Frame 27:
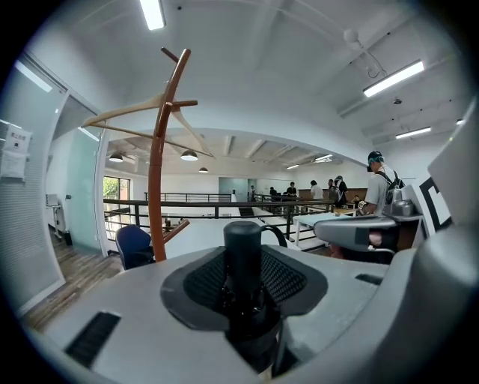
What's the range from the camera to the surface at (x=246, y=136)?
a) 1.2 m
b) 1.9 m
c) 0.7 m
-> b)
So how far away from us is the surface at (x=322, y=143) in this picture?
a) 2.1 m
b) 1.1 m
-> a)
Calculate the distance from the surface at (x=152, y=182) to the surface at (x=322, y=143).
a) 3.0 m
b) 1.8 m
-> a)
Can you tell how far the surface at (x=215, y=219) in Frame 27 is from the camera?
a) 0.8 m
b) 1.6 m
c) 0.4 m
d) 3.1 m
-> b)
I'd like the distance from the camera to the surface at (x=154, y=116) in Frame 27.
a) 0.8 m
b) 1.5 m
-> b)
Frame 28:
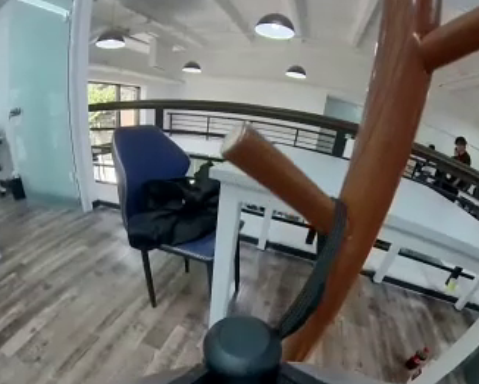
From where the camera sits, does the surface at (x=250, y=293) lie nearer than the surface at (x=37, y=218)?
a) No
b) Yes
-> b)
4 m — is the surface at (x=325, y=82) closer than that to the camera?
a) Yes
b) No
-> b)
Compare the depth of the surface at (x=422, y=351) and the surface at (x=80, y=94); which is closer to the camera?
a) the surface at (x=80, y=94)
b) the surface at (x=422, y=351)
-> b)
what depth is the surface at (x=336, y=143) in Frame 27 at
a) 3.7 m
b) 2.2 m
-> b)
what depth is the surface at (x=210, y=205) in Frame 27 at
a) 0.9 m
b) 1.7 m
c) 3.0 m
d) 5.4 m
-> b)
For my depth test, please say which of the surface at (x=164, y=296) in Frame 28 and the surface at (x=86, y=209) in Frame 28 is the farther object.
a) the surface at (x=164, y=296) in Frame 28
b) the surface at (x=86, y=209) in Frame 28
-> b)
